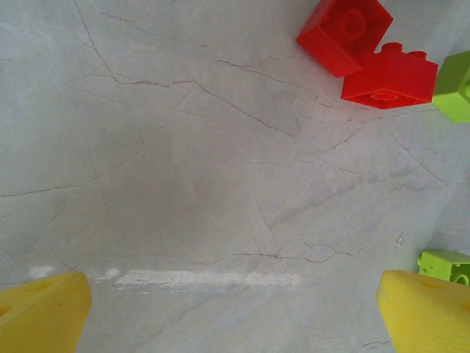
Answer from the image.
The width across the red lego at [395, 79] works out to 3.5 centimeters.
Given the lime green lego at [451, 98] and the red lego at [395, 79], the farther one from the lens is the lime green lego.
